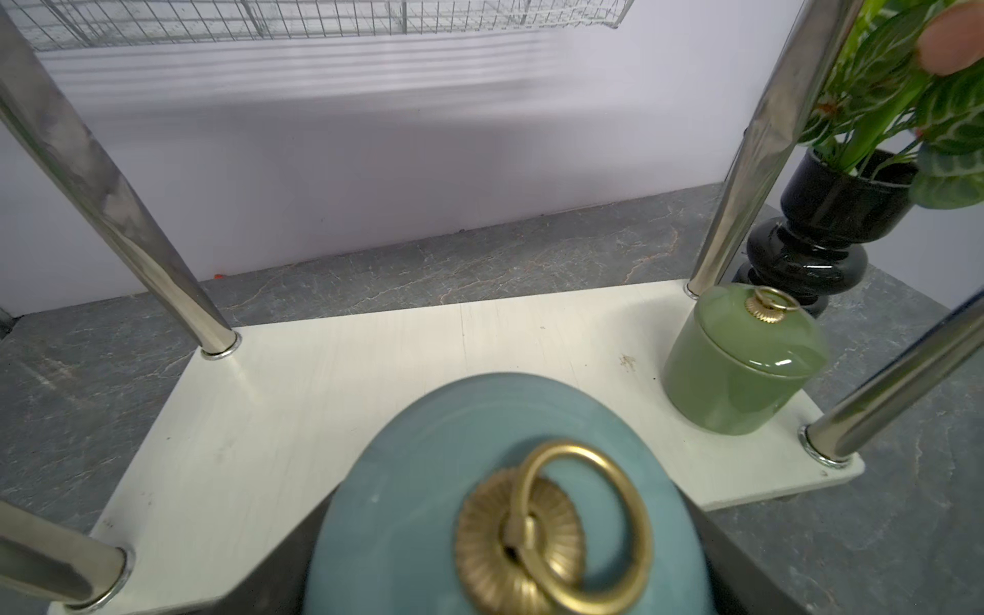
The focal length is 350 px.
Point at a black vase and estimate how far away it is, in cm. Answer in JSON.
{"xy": [842, 210], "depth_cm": 30.6}
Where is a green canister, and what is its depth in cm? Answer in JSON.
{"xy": [750, 347], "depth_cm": 20.7}
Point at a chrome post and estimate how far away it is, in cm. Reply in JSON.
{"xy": [825, 22], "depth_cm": 20.6}
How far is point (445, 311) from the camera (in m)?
0.337
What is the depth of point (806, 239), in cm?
34.2
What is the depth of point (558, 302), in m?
0.347
